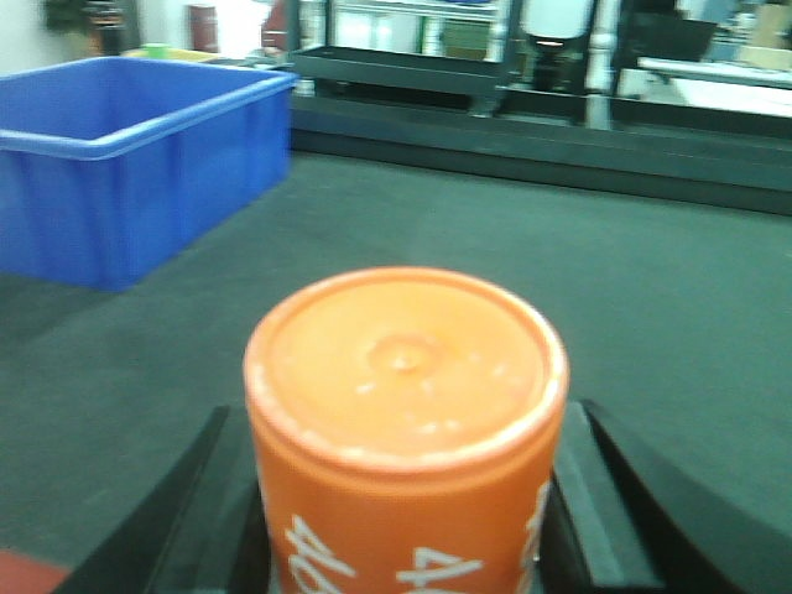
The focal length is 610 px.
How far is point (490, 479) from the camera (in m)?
0.08
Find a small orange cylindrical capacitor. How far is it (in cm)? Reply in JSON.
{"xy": [407, 410], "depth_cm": 8.3}
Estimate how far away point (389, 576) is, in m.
0.08
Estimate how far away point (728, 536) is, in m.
0.07
